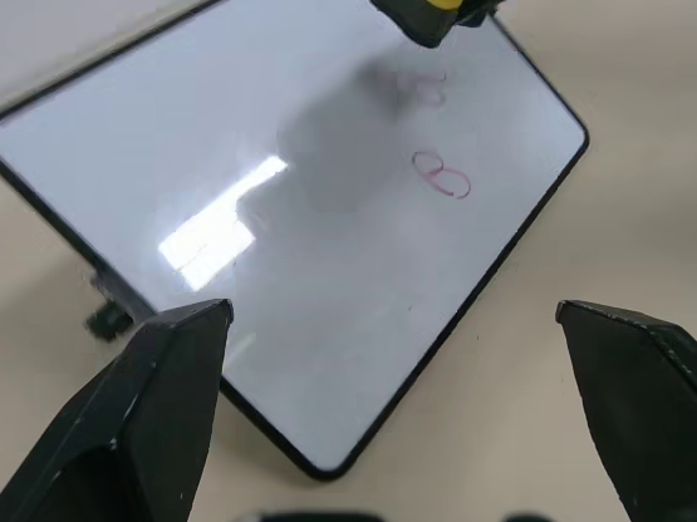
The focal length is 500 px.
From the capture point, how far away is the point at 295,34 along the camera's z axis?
0.762 ft

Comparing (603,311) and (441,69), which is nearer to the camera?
(603,311)

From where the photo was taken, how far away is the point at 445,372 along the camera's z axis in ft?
0.765

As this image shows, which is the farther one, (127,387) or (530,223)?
(530,223)

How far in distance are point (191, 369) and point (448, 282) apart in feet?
0.552

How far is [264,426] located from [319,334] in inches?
1.58

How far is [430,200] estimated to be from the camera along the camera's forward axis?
0.793 feet

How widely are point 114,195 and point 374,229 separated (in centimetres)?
10.5

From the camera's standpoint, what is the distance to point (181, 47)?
20.1 cm

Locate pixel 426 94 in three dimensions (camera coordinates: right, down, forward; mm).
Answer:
(41, -87, 261)

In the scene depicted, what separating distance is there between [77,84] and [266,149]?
0.071 m

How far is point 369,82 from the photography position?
245 millimetres

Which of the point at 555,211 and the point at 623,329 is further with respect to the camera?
the point at 555,211

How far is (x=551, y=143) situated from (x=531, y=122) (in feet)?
0.059

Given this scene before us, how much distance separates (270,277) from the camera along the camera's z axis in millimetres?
190

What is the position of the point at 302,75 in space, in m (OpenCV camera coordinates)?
(-0.021, -0.084, 0.227)

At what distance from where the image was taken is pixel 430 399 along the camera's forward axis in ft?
0.734

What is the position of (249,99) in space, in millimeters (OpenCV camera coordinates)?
(-42, -68, 210)

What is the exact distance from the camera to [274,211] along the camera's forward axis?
0.655ft

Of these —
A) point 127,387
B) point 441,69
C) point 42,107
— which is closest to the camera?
point 127,387

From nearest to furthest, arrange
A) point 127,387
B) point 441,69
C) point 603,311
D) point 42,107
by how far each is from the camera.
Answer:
point 127,387 < point 603,311 < point 42,107 < point 441,69

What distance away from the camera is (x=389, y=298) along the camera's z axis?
0.213m

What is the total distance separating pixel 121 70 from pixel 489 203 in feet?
0.592
